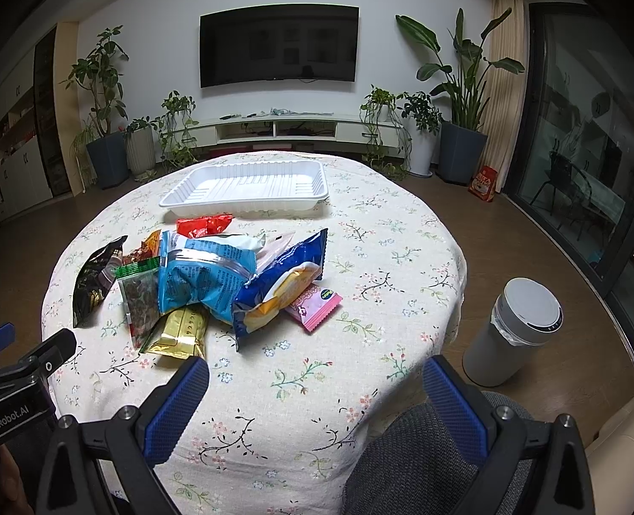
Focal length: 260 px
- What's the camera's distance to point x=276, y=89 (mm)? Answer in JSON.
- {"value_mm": 1984}
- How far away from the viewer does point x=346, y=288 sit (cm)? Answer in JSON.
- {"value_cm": 27}
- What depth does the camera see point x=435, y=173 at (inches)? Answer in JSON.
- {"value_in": 93}
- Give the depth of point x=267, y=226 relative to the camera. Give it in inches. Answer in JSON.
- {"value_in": 14}
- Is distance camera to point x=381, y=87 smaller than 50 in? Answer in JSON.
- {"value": false}
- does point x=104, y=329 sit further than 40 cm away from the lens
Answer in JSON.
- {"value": false}
